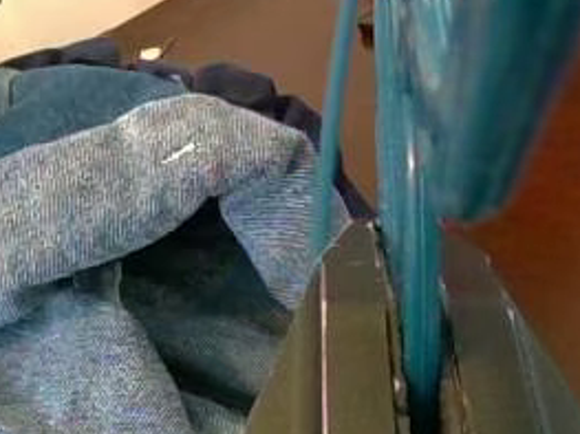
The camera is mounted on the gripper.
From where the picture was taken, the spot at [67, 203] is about 0.159 meters away.
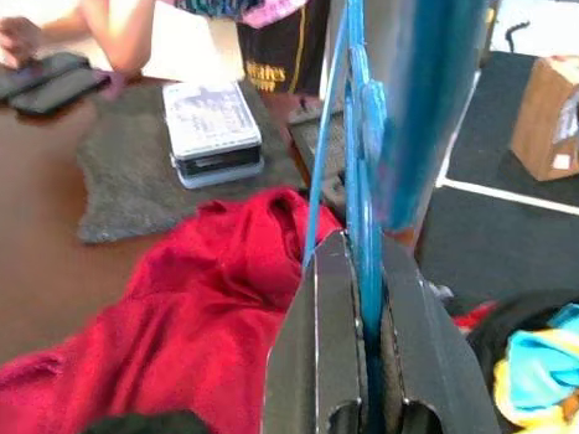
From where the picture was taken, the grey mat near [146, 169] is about 0.542 meters away.
